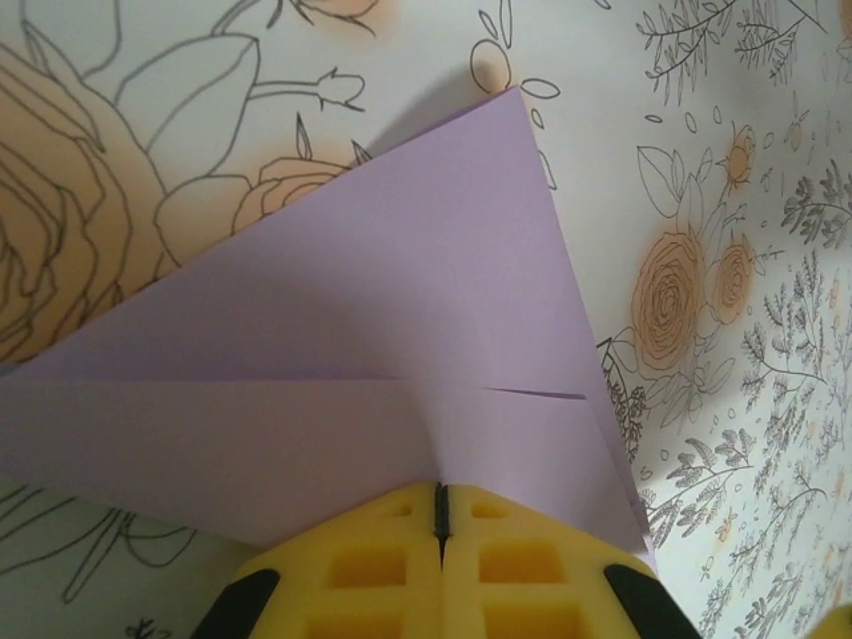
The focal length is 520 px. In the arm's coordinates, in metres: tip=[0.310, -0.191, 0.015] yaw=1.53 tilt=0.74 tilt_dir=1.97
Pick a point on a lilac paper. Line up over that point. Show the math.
Lilac paper: pixel (421, 266)
Spot straight below the gripper: (432, 505)
Gap right in the picture ≈ -0.003 m
Gap up in the picture ≈ 0.045 m
Picture right, in the arm's axes = (cos(yaw), sin(yaw)) = (cos(1.53), sin(1.53)) = (0.041, 0.999)
Picture up, in the arm's axes = (-sin(yaw), cos(yaw)) = (-0.999, 0.041)
Move = gap right · picture right + gap up · picture up = -0.003 · (0.041, 0.999) + 0.045 · (-0.999, 0.041) = (-0.045, -0.001) m
Target = tip + move = (0.310, -0.191) + (-0.045, -0.001) = (0.265, -0.192) m
Length of the move = √((-0.045)² + (-0.001)²) = 0.045 m
Lined up before the move (within 0.02 m)? 0.045 ≥ 0.02, so no
